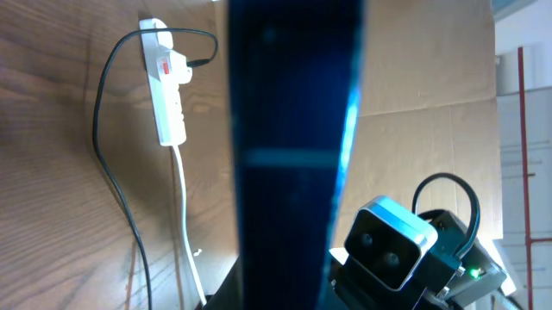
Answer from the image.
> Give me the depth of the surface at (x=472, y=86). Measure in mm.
779 millimeters
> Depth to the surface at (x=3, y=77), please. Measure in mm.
235 millimeters
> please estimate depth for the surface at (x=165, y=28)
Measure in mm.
466 millimeters
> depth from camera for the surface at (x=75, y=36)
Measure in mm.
316 millimeters
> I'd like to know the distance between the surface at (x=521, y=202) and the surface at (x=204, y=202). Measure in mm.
3510 millimeters
